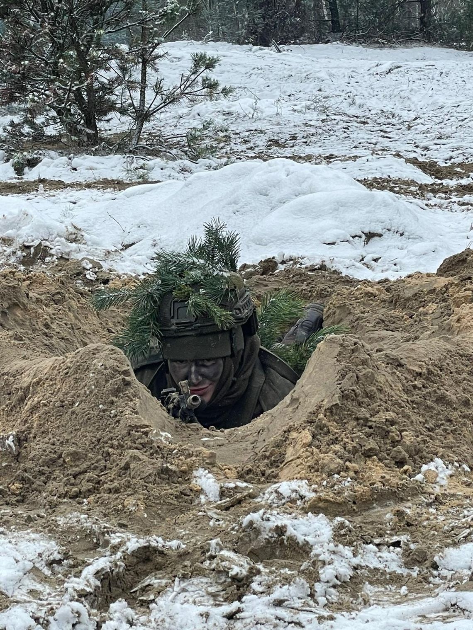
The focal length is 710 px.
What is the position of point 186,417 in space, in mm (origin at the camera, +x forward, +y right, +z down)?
(3527, -248, 508)

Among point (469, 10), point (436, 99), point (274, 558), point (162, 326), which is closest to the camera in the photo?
point (274, 558)

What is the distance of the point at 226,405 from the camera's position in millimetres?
4262

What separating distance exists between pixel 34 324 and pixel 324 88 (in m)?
10.8

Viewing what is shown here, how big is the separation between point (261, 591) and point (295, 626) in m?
0.15

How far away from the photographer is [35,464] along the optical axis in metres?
2.64

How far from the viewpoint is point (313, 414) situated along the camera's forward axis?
9.05 feet

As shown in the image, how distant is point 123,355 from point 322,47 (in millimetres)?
15794

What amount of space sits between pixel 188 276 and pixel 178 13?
7.74 meters

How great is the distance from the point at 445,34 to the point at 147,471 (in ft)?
60.1

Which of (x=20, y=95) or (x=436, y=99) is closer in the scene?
(x=20, y=95)

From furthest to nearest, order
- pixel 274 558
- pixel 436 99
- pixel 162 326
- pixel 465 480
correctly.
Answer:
1. pixel 436 99
2. pixel 162 326
3. pixel 465 480
4. pixel 274 558

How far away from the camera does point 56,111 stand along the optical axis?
35.3 ft

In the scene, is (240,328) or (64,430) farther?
(240,328)

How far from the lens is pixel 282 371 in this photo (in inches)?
176

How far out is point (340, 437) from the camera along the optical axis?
265 cm

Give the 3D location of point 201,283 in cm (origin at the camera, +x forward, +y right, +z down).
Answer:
(387, -19, -17)

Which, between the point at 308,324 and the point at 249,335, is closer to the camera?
the point at 249,335

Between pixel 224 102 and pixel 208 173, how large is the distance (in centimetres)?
599

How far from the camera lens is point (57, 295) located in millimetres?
5227

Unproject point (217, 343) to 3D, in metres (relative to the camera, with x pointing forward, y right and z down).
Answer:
(3.90, -0.10, 0.16)

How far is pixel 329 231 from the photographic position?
22.1ft

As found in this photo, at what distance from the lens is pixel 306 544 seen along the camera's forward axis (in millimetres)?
2082
